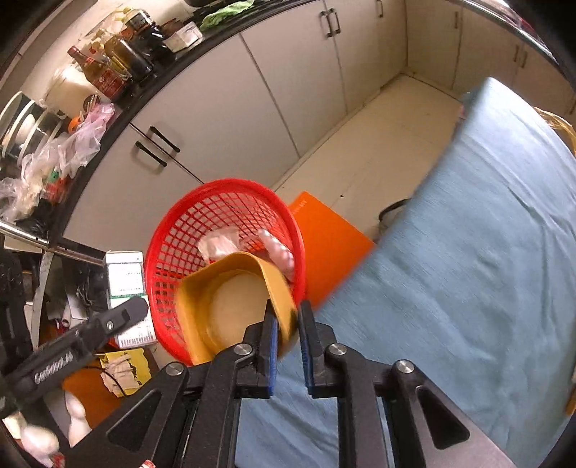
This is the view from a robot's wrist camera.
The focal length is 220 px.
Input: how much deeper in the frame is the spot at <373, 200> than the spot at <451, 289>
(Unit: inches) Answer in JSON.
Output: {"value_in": 30.4}
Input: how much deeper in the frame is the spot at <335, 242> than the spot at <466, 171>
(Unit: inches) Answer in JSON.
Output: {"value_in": 8.1}
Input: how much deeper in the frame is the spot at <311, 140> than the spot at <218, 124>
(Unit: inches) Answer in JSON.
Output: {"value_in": 15.0}
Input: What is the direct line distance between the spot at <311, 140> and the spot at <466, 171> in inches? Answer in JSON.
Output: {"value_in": 36.7}
